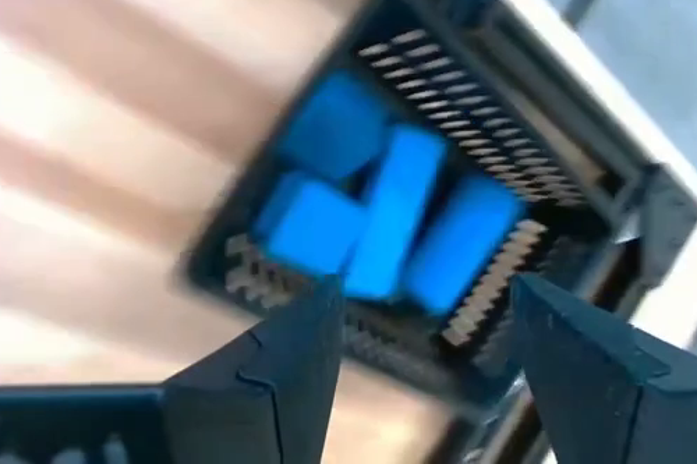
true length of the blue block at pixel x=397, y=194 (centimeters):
7.4
